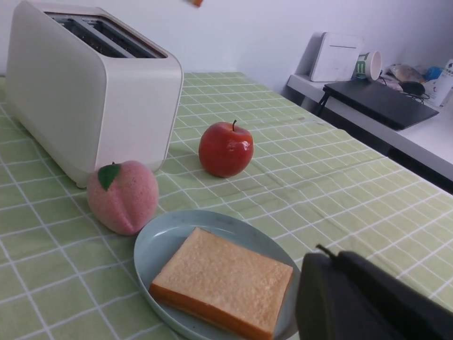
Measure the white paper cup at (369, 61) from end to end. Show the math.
Physical size ≈ 7.8 cm
Endpoints: (366, 77), (371, 52)
Size in the image = √((371 − 366)² + (77 − 52)²) = 25 px
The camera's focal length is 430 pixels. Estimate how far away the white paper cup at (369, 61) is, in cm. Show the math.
Distance from the camera = focal length × physical size / size in the image = 430 × 7.8 / 25 = 134.2 cm
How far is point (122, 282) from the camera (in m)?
0.412
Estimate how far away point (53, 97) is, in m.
0.504
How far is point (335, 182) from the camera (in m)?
0.721
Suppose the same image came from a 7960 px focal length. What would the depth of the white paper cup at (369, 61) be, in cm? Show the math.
Distance from the camera = focal length × physical size / size in the image = 7960 × 7.8 / 25 = 2483.5 cm
